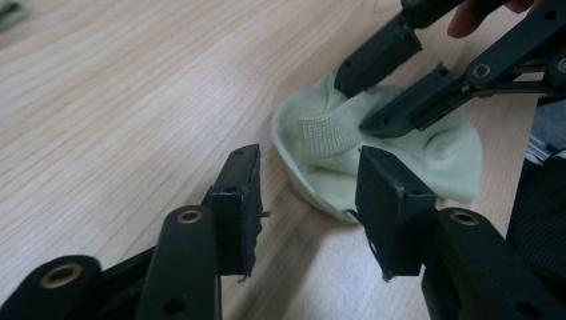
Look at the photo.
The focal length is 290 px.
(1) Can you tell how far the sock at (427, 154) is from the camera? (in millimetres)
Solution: Around 150 mm.
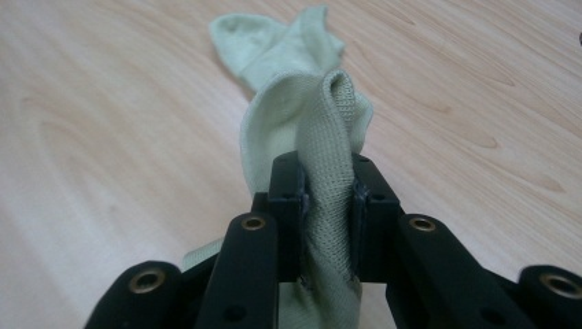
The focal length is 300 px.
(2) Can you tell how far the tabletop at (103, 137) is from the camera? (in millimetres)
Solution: Around 211 mm.
